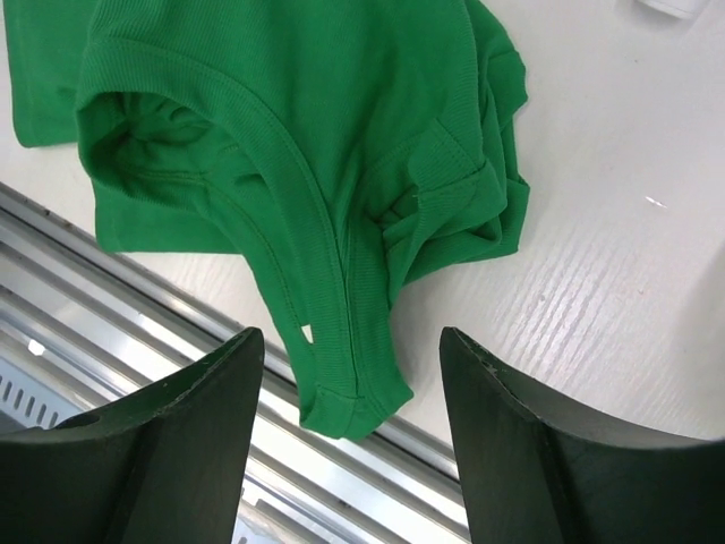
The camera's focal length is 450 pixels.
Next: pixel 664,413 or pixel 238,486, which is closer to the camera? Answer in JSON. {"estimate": "pixel 238,486"}
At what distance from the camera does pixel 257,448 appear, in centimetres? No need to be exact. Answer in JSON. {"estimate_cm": 29}
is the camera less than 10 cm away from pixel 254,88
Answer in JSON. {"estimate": false}
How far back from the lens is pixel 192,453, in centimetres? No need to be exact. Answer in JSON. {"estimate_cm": 8}
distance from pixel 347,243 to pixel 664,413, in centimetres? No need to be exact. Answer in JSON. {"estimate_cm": 19}
